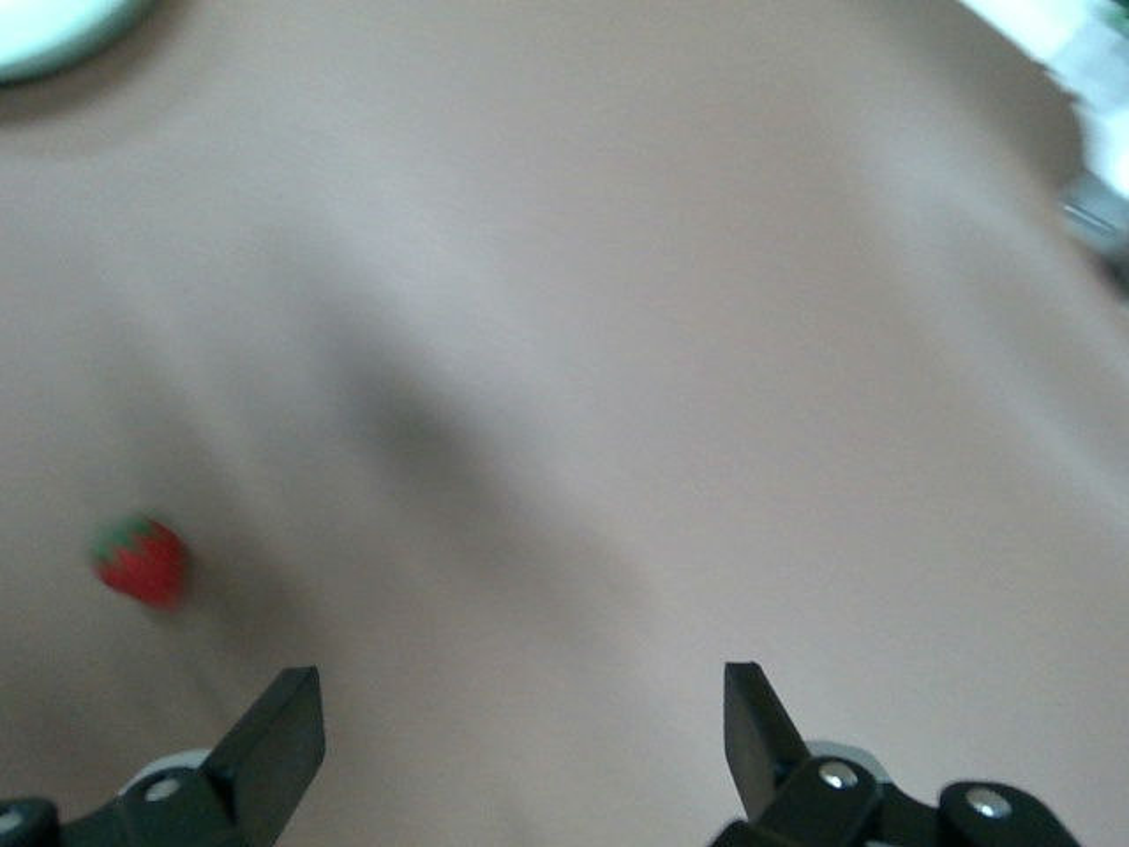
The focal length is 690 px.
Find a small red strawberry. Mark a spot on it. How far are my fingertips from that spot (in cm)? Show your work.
Where the fingertips would meet: pixel (524, 674), depth ≈ 16.4 cm
Small red strawberry: pixel (138, 554), depth ≈ 27.5 cm
Forward = object depth - fingertip depth = 27.5 - 16.4 = 11.1 cm
Right of the fingertips ≈ -16.4 cm
Down from the fingertips ≈ -0.7 cm
Distance = √(forward² + right² + down²) = √(11.1² + (-16.4)² + (-0.7)²) = 19.8 cm
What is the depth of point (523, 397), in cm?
30.1
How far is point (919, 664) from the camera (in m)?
0.269
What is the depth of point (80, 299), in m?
0.318
